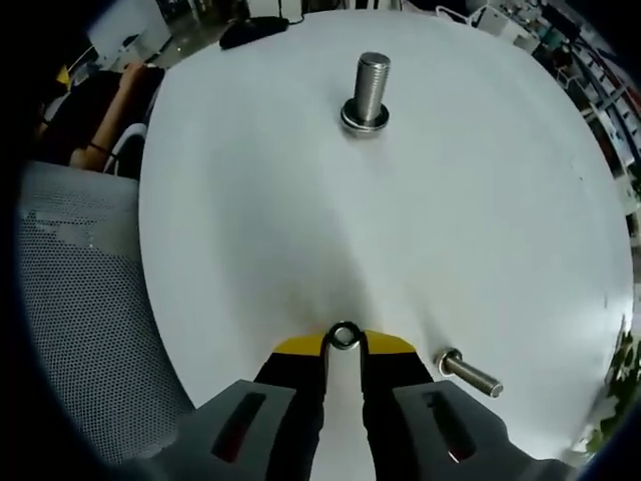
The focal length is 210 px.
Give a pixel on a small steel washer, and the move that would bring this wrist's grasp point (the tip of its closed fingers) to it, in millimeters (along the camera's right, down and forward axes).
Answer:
[345, 336], offset (-6, 1, -11)

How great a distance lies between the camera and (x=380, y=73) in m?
0.092

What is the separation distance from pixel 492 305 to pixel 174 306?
0.779ft

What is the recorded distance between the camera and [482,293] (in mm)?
123

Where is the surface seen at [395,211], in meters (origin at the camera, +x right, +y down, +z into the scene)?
(0.038, -0.019, 0.134)

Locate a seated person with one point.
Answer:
(95,125)

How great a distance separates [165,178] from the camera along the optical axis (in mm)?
140

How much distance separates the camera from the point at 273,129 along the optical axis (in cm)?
14.7

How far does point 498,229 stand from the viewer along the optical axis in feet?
0.435

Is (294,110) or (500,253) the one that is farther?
(294,110)

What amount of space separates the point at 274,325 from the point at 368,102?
15.3 cm

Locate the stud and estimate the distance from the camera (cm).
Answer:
(370, 88), 10.4 cm

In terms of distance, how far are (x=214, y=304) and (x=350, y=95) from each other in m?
0.197

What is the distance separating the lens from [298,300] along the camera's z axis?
123mm

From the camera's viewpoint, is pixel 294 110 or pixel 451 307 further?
pixel 294 110

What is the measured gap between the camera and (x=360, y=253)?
0.422 feet

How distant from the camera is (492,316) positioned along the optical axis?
0.120m

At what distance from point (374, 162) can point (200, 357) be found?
0.189m

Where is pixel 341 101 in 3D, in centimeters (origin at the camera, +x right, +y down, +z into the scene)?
(0.4, -11.9, 15.4)
